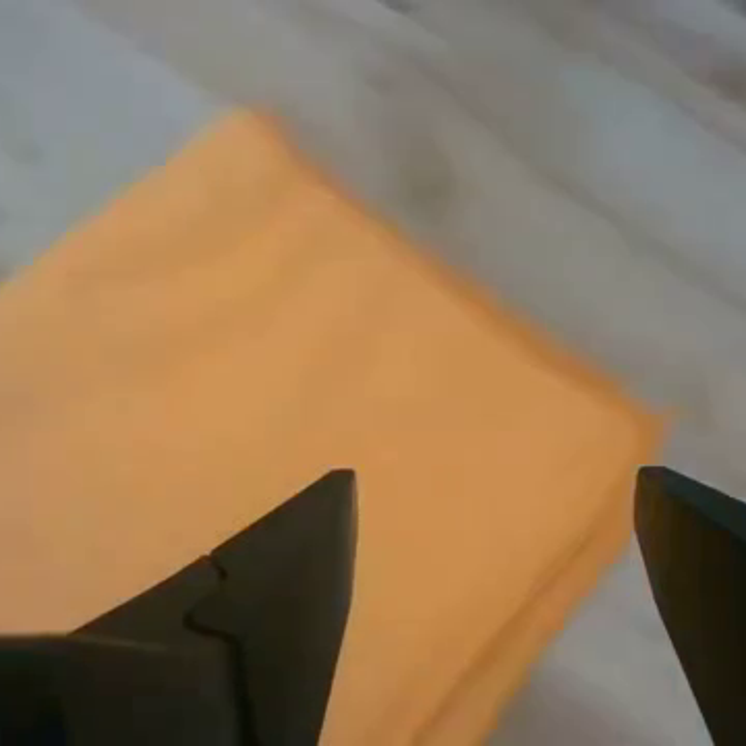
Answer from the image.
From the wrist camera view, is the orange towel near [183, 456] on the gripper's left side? yes
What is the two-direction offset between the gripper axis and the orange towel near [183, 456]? left 8.4 cm / down 3.6 cm
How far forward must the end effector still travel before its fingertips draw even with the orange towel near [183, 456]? approx. 8.1 cm
